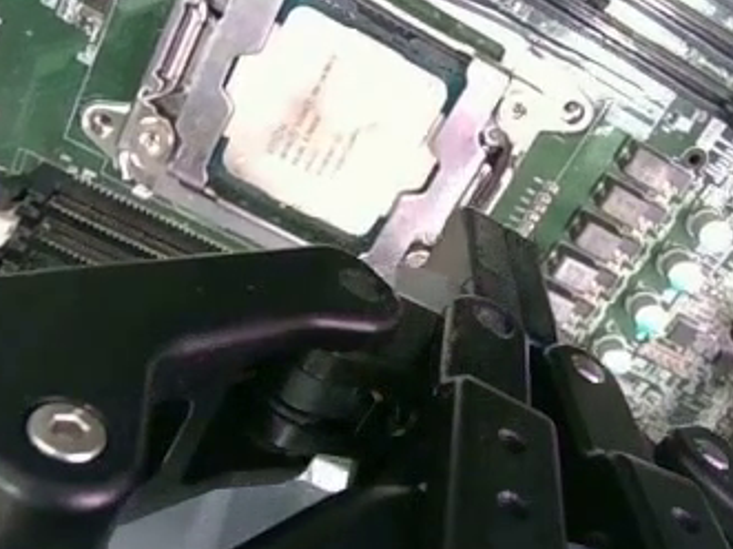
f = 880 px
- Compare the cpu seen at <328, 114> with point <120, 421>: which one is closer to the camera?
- Point <120, 421> is closer to the camera.
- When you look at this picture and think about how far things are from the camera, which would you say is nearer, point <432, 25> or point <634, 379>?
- Point <432, 25> is closer to the camera.
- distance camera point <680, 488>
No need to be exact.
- Around 100 mm.
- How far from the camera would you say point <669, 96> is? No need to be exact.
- Estimated at 201 mm.
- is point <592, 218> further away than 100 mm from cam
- Yep.
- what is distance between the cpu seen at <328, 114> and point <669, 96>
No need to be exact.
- Just about 79 mm.
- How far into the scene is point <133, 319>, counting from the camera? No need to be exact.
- The depth is 90 mm.
